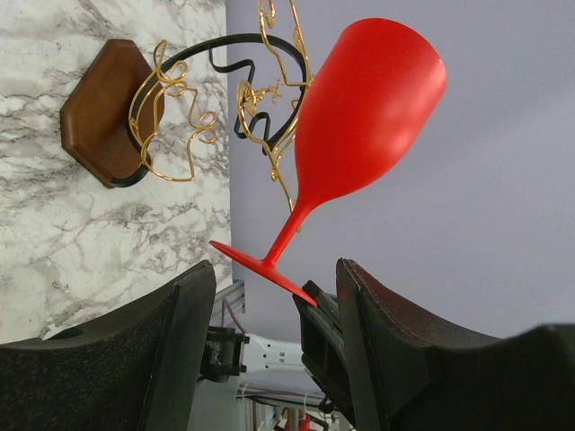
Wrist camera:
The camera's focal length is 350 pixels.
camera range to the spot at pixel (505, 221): 731mm
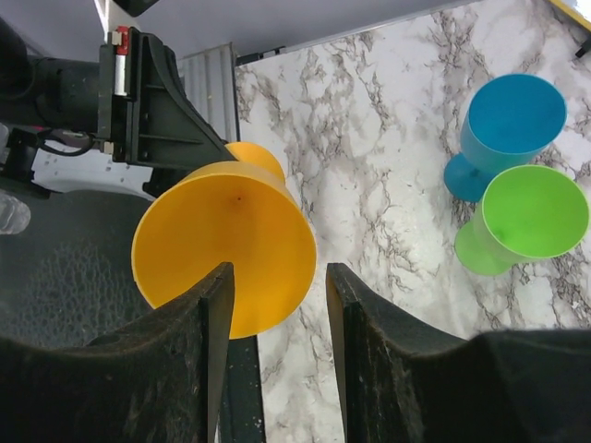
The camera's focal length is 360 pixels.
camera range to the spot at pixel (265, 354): 497mm
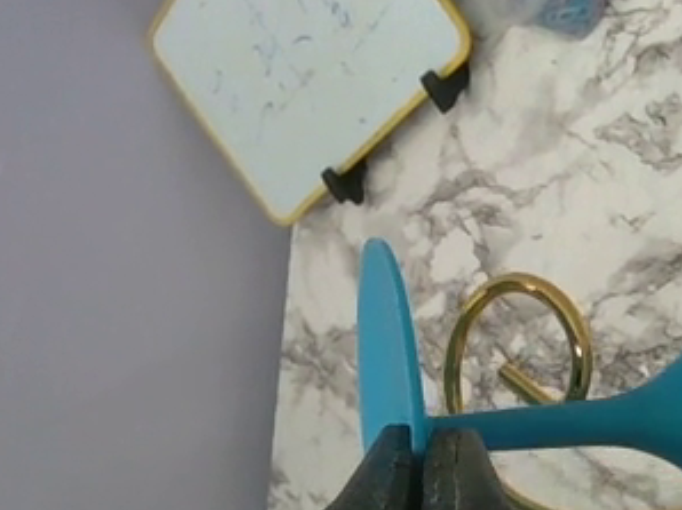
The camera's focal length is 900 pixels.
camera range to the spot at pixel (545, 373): 565mm
